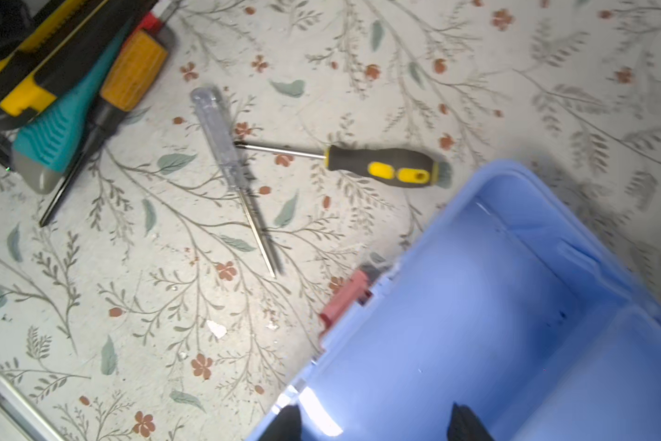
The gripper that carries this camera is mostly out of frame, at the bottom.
the teal grip seen at (46, 141) side relative to gripper (left/right) = Left
Cam view up-or-down from the gripper's centerline for the teal grip seen at (46, 141) = Up
gripper lateral delta to the black-and-yellow screwdriver seen at (398, 166) = 2 centimetres to the right
tool tip to the teal grip seen at (46, 141) along axis = 17 centimetres
forward reach from the gripper tips to the black-and-yellow screwdriver seen at (398, 166) = 16 centimetres
